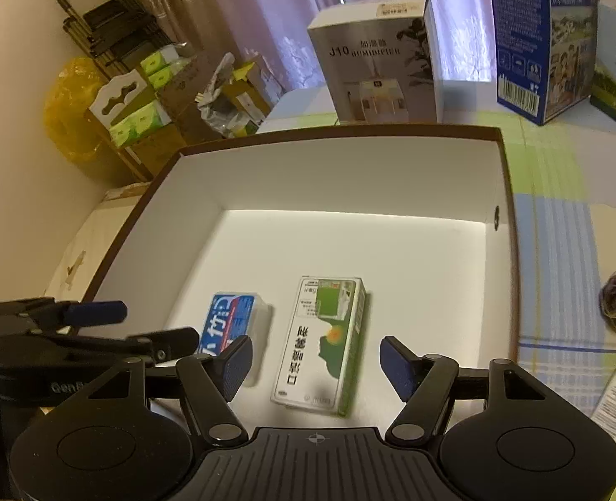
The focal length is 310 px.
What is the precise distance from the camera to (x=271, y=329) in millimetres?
295

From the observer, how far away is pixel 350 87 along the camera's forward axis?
13.49 inches

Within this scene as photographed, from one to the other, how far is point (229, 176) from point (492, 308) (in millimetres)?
304

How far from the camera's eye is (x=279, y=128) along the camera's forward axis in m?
0.513

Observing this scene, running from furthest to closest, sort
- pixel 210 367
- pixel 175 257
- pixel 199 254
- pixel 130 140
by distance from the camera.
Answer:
pixel 130 140 → pixel 199 254 → pixel 175 257 → pixel 210 367

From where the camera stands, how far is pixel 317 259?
0.326 metres

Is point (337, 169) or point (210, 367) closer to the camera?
point (210, 367)

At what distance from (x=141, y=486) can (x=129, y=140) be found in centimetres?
117.1

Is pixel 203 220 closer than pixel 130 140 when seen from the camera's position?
Yes

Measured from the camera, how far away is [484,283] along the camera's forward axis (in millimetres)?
248

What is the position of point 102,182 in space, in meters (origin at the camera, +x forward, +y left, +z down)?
(1.340, 1.065, -0.366)

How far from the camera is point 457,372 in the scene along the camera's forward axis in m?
0.080

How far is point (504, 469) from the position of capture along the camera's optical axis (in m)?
0.038

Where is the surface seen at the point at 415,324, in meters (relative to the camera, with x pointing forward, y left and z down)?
(0.252, -0.092, 0.063)

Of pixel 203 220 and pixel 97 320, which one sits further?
pixel 203 220

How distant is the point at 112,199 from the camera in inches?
50.45

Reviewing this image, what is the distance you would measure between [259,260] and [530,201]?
31.4cm

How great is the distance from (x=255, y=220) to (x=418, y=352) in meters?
0.250

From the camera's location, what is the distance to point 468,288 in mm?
252

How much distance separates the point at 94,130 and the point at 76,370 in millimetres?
1395

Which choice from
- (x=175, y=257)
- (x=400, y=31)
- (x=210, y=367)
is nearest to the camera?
(x=210, y=367)

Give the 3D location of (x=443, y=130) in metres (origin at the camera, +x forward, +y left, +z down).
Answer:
(0.218, -0.105, -0.096)

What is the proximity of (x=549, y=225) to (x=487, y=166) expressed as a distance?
117 millimetres
